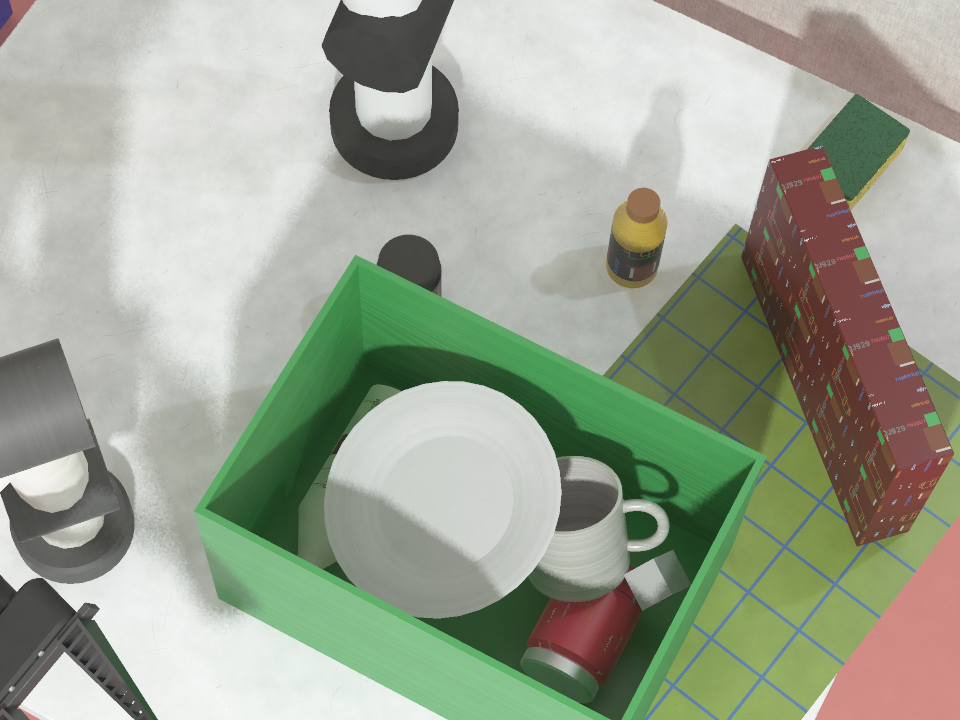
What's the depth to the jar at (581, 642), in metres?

1.84

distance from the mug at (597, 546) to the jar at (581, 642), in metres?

0.09

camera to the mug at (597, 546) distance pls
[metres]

1.80

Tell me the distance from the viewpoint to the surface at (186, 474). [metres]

1.98

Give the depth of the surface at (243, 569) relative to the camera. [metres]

1.80

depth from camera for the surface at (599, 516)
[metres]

1.88

